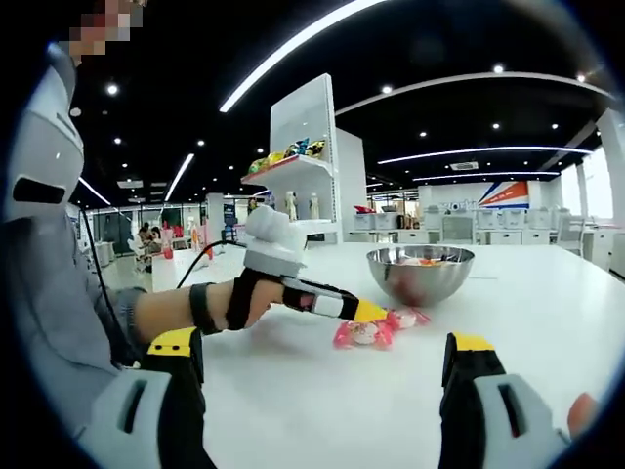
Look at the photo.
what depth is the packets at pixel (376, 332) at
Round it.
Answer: ~9 in
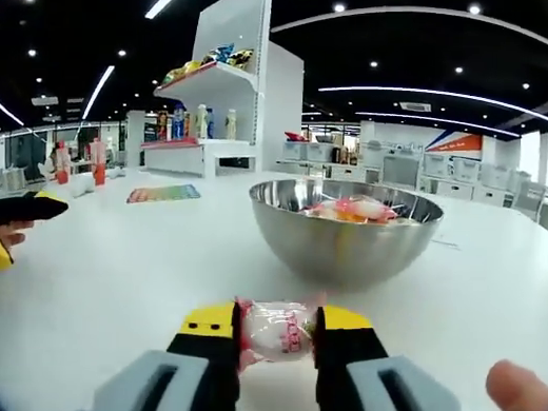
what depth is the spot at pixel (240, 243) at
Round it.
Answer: ~12 in
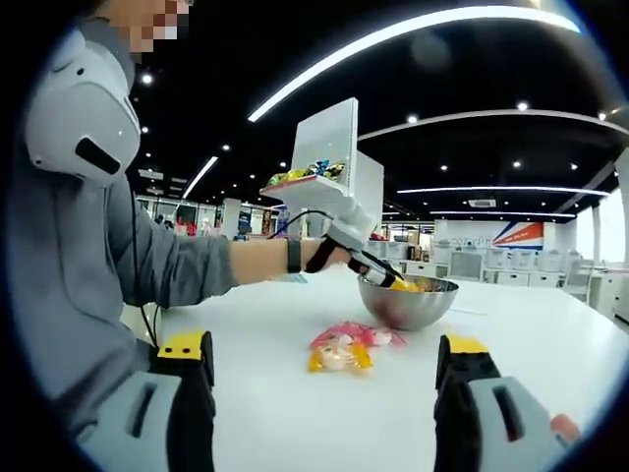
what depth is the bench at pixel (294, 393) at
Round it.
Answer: ~6 in
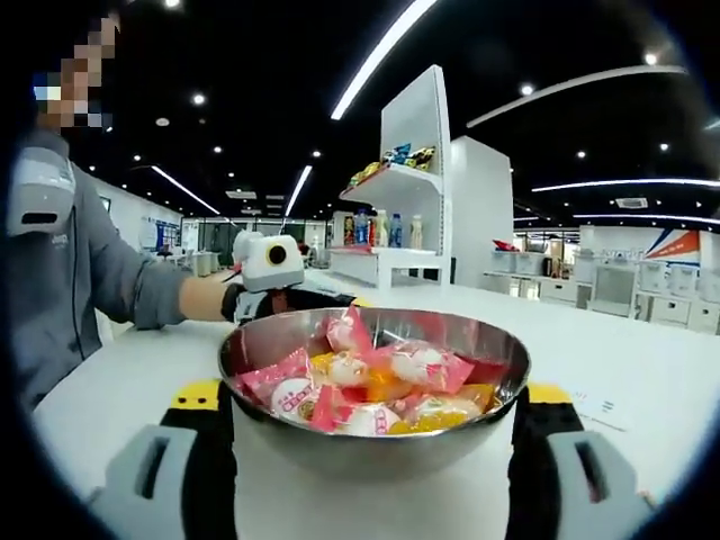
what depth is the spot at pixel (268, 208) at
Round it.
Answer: ~247 in
